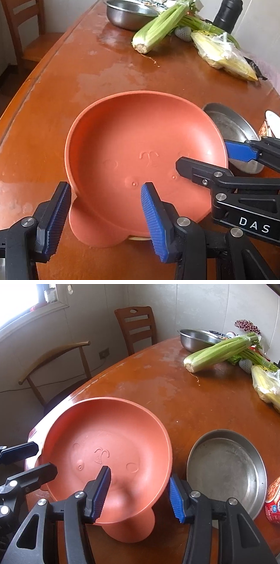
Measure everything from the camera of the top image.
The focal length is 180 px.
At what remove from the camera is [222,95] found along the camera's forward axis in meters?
0.372

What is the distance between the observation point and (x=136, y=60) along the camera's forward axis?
0.343 meters

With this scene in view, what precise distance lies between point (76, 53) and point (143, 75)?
13.4 centimetres

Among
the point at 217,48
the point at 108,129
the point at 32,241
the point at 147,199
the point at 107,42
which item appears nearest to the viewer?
the point at 32,241

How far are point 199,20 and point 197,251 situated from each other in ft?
2.190

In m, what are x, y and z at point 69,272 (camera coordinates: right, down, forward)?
(-0.052, 0.110, 0.114)

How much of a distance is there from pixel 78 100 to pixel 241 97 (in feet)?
1.276

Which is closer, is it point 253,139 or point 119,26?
point 253,139

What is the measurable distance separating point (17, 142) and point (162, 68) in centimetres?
29.7

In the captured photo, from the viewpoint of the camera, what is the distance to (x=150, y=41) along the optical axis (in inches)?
13.52

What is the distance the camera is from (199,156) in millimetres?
186

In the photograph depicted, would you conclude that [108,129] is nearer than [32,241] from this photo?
No

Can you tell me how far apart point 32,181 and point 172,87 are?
0.271m

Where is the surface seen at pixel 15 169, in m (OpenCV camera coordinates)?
(-0.121, 0.030, 0.149)

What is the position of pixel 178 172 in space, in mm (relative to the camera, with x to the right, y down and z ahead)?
(37, 31, 167)

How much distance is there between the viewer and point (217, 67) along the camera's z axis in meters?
0.453

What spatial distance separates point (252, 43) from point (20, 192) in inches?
64.95

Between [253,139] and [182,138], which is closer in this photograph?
[182,138]

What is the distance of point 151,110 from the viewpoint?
192 mm

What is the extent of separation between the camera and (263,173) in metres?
0.265

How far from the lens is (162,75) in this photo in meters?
0.334

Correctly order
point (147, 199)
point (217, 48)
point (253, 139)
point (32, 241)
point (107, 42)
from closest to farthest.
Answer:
point (32, 241) → point (147, 199) → point (253, 139) → point (107, 42) → point (217, 48)

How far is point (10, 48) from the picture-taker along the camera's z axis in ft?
3.162
